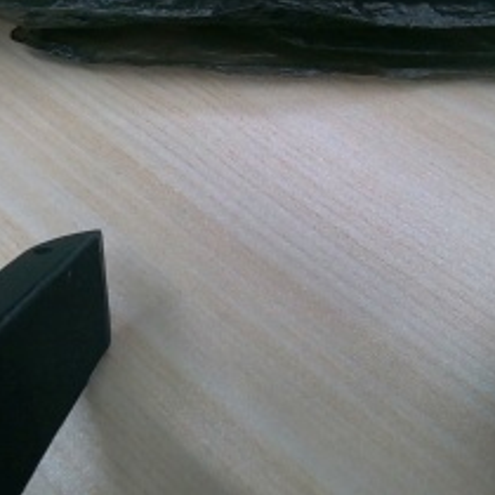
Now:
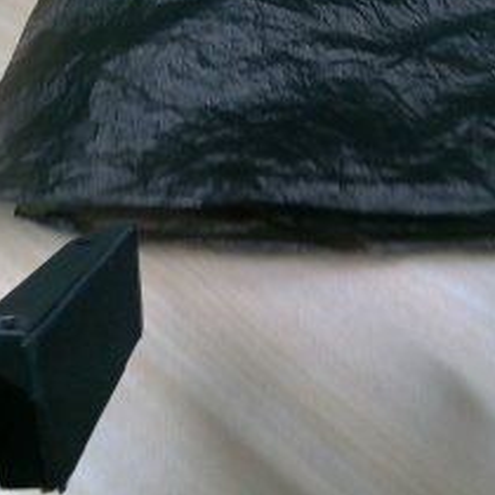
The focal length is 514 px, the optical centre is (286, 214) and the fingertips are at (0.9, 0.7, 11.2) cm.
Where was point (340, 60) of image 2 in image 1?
out of view
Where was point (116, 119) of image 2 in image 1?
out of view
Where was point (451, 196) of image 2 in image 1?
[471, 12]
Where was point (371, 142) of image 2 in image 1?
out of view
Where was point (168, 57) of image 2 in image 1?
out of view
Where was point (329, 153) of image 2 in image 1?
out of view
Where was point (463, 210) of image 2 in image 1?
[483, 24]
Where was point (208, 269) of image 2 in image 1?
[217, 96]
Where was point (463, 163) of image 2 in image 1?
out of view
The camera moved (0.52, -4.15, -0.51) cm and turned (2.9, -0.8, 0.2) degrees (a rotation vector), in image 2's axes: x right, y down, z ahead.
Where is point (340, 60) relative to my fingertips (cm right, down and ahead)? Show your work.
In image 1: out of view, so can't triangulate
Estimated depth: about 16.8 cm
Right of the camera = (x - centre x) * depth / focal length = (340 - 286) * 16.8 / 514 = 1.8 cm
Down from the camera = (y - centre y) * depth / focal length = (60 - 214) * 16.8 / 514 = -5.0 cm
Offset = (right, down, depth) - fingertips = (1.8, -5.0, 16.8) - (0.9, 0.7, 11.2) = (0.9, -5.7, 5.6) cm
If I closed now, would that point be between the fingertips? no
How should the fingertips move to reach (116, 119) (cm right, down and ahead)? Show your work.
In image 1: out of view, so can't triangulate
Estimated depth: about 15.4 cm
Right of the camera = (x - centre x) * depth / focal length = (116 - 286) * 15.4 / 514 = -5.1 cm
Down from the camera = (y - centre y) * depth / focal length = (119 - 214) * 15.4 / 514 = -2.8 cm
Offset = (right, down, depth) - fingertips = (-5.1, -2.8, 15.4) - (0.9, 0.7, 11.2) = (-6.0, -3.5, 4.2) cm
If I closed now, would that point be between the fingertips? no
